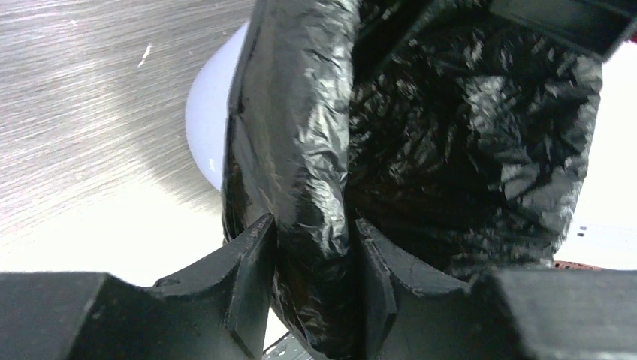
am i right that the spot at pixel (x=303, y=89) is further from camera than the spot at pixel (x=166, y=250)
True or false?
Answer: false
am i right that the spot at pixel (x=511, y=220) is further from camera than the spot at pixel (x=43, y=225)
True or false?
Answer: false
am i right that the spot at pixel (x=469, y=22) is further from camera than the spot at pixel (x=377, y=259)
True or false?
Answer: true
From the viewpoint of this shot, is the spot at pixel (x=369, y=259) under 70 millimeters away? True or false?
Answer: false
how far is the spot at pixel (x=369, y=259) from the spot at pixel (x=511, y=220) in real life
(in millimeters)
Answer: 186 millimeters
